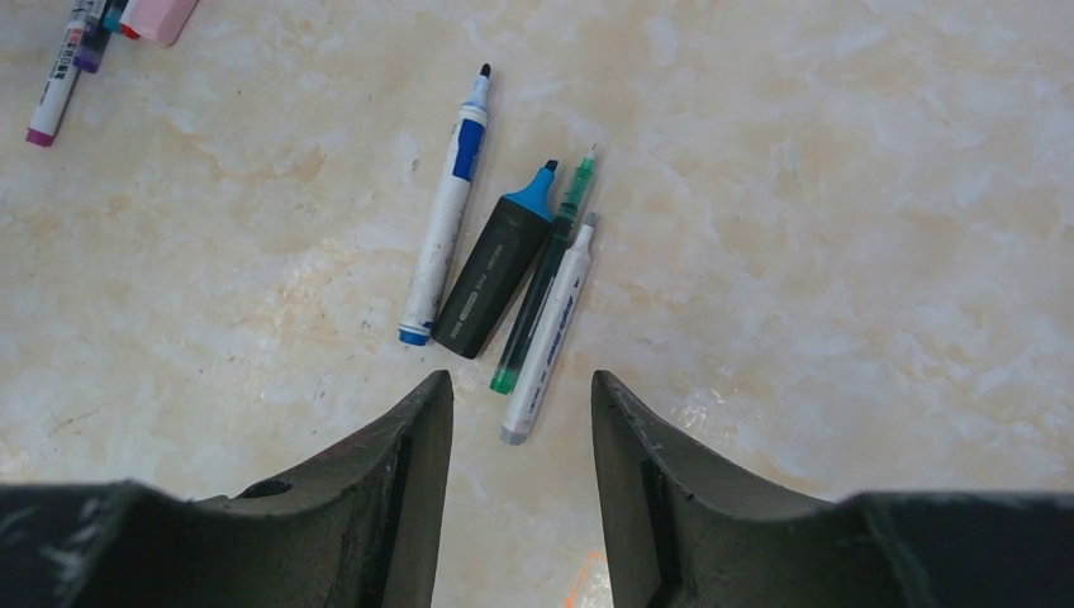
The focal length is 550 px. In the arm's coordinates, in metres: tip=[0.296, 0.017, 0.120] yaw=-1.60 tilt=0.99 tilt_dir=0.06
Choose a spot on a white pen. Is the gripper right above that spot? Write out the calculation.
White pen: pixel (565, 291)
Where the gripper would land: (556, 378)
Offset right in the picture: about 0.006 m
Offset up in the picture: about 0.039 m
Picture right, in the arm's axes = (cos(yaw), sin(yaw)) = (cos(-1.60), sin(-1.60)) = (-0.029, -1.000)
Picture up, in the arm's axes = (-sin(yaw), cos(yaw)) = (1.000, -0.029)
Move = offset right * picture right + offset up * picture up = 0.006 * (-0.029, -1.000) + 0.039 * (1.000, -0.029) = (0.039, -0.007) m
New position = tip + move = (0.296, 0.017) + (0.039, -0.007) = (0.335, 0.010) m
Length of the move = sqrt(0.039^2 + (-0.007)^2) = 0.040 m
Lined up (within 0.02 m)? 0.040 >= 0.02, so no
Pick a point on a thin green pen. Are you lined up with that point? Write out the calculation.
Thin green pen: pixel (516, 348)
Where the gripper would land: (556, 378)
Offset right in the picture: about -0.017 m
Offset up in the picture: about 0.013 m
Picture right, in the arm's axes = (cos(yaw), sin(yaw)) = (cos(-1.60), sin(-1.60)) = (-0.029, -1.000)
Picture up, in the arm's axes = (-sin(yaw), cos(yaw)) = (1.000, -0.029)
Move = offset right * picture right + offset up * picture up = -0.017 * (-0.029, -1.000) + 0.013 * (1.000, -0.029) = (0.013, 0.017) m
New position = tip + move = (0.296, 0.017) + (0.013, 0.017) = (0.309, 0.034) m
Length of the move = sqrt(0.013^2 + 0.017^2) = 0.021 m
Lined up (within 0.02 m)? 0.021 >= 0.02, so no
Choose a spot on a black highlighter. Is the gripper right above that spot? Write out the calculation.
Black highlighter: pixel (512, 237)
Where the gripper would land: (556, 378)
Offset right in the picture: about -0.018 m
Offset up in the picture: about 0.064 m
Picture right, in the arm's axes = (cos(yaw), sin(yaw)) = (cos(-1.60), sin(-1.60)) = (-0.029, -1.000)
Picture up, in the arm's axes = (-sin(yaw), cos(yaw)) = (1.000, -0.029)
Move = offset right * picture right + offset up * picture up = -0.018 * (-0.029, -1.000) + 0.064 * (1.000, -0.029) = (0.065, 0.016) m
New position = tip + move = (0.296, 0.017) + (0.065, 0.016) = (0.361, 0.033) m
Length of the move = sqrt(0.065^2 + 0.016^2) = 0.067 m
Lined up (within 0.02 m)? 0.067 >= 0.02, so no
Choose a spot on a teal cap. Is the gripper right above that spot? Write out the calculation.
Teal cap: pixel (531, 199)
Where the gripper would land: (556, 378)
Offset right in the picture: about -0.009 m
Offset up in the picture: about 0.082 m
Picture right, in the arm's axes = (cos(yaw), sin(yaw)) = (cos(-1.60), sin(-1.60)) = (-0.029, -1.000)
Picture up, in the arm's axes = (-sin(yaw), cos(yaw)) = (1.000, -0.029)
Move = offset right * picture right + offset up * picture up = -0.009 * (-0.029, -1.000) + 0.082 * (1.000, -0.029) = (0.082, 0.007) m
New position = tip + move = (0.296, 0.017) + (0.082, 0.007) = (0.378, 0.024) m
Length of the move = sqrt(0.082^2 + 0.007^2) = 0.082 m
Lined up (within 0.02 m)? 0.082 >= 0.02, so no
